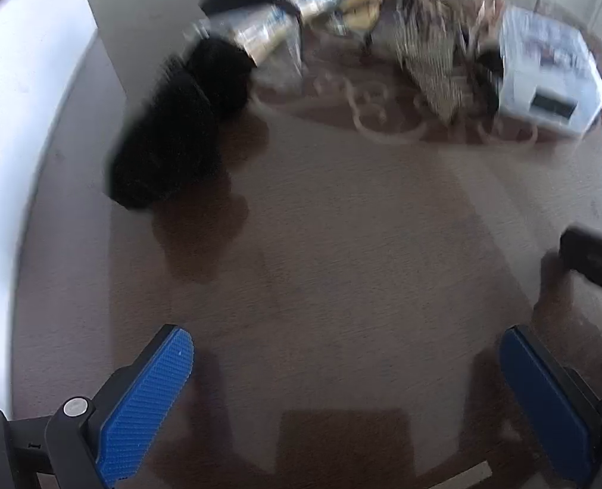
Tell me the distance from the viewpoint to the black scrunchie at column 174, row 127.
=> approximately 13.9 cm
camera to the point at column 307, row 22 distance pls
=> approximately 25.2 cm
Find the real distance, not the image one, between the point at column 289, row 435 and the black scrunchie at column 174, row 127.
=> approximately 12.4 cm
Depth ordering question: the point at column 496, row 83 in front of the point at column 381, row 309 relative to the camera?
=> no
